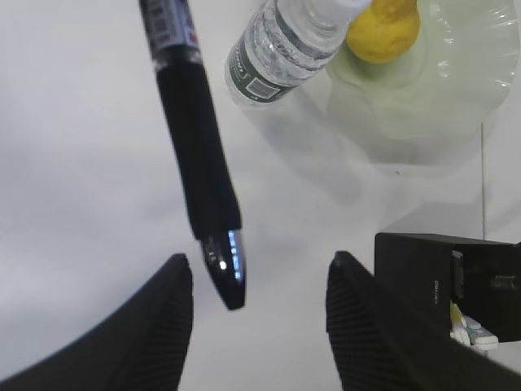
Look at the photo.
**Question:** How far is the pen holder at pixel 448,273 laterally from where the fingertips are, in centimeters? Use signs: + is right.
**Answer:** 14.4

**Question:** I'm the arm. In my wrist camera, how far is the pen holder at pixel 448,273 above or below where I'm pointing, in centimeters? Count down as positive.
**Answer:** 11.5

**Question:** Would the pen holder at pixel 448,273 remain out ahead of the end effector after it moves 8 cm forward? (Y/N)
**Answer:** Y

